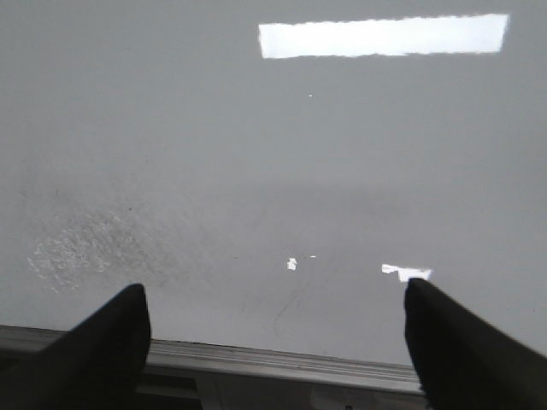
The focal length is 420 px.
**Question:** Could you estimate how far pixel column 42, row 169 is from the camera?
(A) 37 centimetres
(B) 21 centimetres
(C) 63 centimetres
(D) 12 centimetres
**Answer:** (A) 37 centimetres

**Question:** Can you tell how far pixel column 145, row 161 is from the camera?
(A) 20 centimetres
(B) 35 centimetres
**Answer:** (B) 35 centimetres

**Question:** What distance is pixel column 60, row 260 from the camera at?
(A) 21 centimetres
(B) 36 centimetres
**Answer:** (B) 36 centimetres

**Question:** Figure out whether pixel column 84, row 389 or pixel column 497, row 325 is nearer the camera.
(A) pixel column 84, row 389
(B) pixel column 497, row 325
**Answer:** (A) pixel column 84, row 389

**Question:** camera to pixel column 343, row 150 distance pls
(A) 49 centimetres
(B) 74 centimetres
(C) 111 centimetres
(D) 32 centimetres
**Answer:** (D) 32 centimetres

**Question:** Tell me how far into the scene pixel column 259, row 214 sits, measured from the camera.
(A) 55 centimetres
(B) 33 centimetres
**Answer:** (B) 33 centimetres

